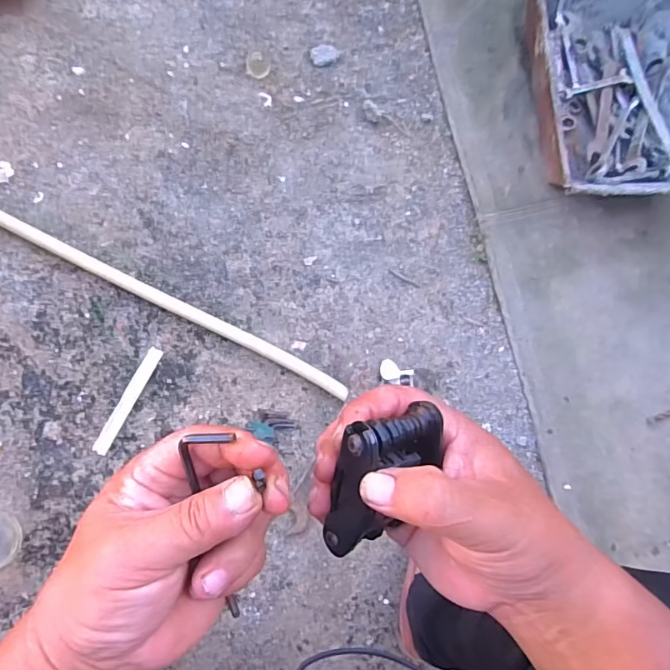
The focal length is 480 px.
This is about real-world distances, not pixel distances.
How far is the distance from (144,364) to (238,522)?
56.4 cm

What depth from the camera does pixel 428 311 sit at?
82.1cm

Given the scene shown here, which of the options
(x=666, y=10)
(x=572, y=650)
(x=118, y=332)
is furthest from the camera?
(x=666, y=10)

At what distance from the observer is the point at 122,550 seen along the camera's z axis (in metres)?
0.18

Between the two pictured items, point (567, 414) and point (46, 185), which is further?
point (567, 414)

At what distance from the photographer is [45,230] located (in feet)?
2.33

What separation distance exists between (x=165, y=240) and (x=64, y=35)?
13.94 inches

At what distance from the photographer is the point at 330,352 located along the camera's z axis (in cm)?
77.3

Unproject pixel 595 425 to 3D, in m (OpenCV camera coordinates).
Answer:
(0.409, 0.152, 0.807)

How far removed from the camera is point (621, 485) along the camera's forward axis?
30.79 inches

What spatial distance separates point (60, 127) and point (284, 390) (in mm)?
527

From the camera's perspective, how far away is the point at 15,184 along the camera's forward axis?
0.71m

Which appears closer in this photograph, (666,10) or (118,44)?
(118,44)

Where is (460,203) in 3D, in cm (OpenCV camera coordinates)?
(20.3, -21.0, 87.7)

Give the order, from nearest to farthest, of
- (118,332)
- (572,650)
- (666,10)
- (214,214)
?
(572,650) → (118,332) → (214,214) → (666,10)

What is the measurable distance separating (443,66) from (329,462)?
2.893ft

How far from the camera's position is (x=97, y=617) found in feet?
0.60

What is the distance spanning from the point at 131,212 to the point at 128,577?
2.216ft

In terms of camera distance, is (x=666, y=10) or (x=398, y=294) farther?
(x=666, y=10)

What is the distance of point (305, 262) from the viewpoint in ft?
2.61

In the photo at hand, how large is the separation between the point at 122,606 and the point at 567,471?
75.9cm

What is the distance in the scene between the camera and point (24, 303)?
0.68 m

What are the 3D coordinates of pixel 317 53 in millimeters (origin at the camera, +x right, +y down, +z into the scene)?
(-38, -458, 879)
